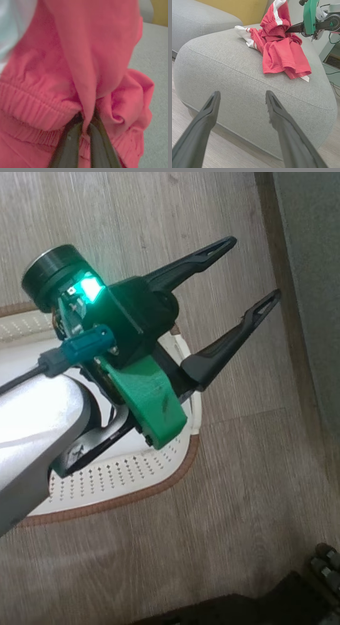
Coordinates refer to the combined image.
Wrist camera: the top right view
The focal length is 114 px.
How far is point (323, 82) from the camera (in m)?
0.370
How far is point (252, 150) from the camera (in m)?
0.489
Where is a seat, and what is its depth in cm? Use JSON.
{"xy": [242, 70], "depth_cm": 32.7}
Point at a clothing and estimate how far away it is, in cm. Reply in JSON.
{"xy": [281, 54], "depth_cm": 30.9}
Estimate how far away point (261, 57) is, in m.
0.377
